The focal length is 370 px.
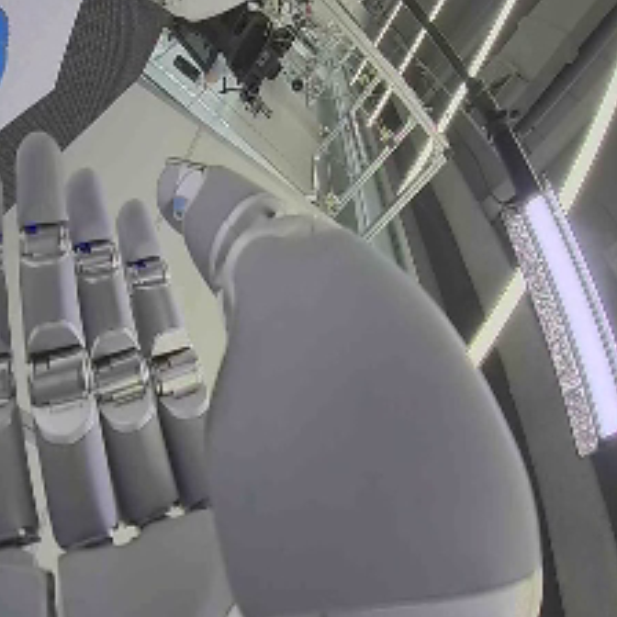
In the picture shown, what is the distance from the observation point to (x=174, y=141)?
119.3cm

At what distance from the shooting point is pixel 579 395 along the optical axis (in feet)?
1.76

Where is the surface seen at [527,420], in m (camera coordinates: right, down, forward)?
(1.358, 0.552, 2.087)

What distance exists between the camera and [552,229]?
0.60m

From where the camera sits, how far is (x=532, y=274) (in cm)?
62.5

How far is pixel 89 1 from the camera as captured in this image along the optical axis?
0.27 meters

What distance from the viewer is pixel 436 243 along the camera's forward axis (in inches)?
109.61

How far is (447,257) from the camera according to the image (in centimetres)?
270.3

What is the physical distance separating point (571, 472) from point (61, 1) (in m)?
2.41

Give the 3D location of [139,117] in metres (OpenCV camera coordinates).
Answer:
(-0.573, -0.530, 1.124)

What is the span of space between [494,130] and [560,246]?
0.774ft

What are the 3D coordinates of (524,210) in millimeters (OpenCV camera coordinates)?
(414, -141, 643)

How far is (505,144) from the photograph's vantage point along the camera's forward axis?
0.68m

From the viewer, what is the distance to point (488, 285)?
2.44 meters

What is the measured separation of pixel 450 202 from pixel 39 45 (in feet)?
9.75
